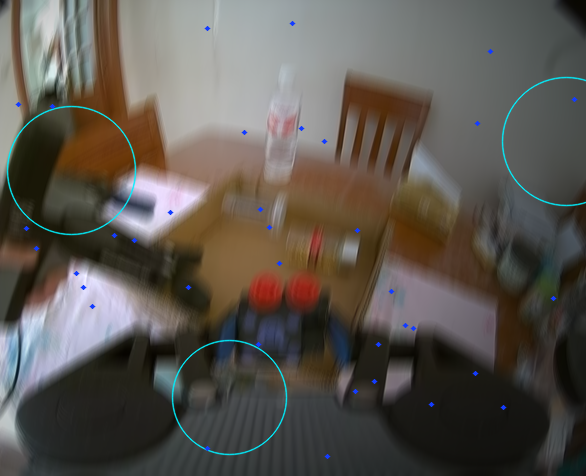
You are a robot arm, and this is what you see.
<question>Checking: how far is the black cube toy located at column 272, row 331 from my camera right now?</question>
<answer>I'd say 12.2 centimetres.</answer>
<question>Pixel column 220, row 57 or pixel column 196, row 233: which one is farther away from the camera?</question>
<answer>Pixel column 220, row 57 lies farther out.</answer>
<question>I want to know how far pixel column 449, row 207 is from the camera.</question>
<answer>It's roughly 42.0 centimetres from the lens.</answer>
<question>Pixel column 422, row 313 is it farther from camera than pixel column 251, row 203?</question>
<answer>No.</answer>
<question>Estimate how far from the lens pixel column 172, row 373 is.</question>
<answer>About 24.3 centimetres.</answer>
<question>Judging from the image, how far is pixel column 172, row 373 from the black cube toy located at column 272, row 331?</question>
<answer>Looks like 18.5 centimetres.</answer>
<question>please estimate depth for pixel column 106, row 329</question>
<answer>Approximately 28.9 centimetres.</answer>
